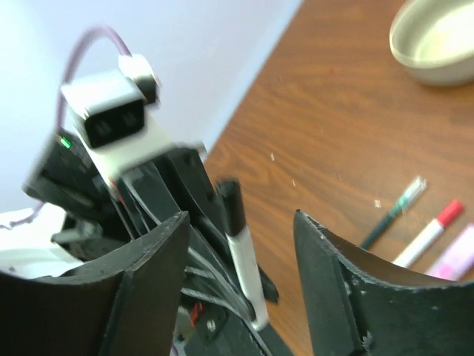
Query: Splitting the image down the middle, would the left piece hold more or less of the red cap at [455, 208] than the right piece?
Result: less
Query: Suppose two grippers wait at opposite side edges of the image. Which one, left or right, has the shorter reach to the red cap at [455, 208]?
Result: right
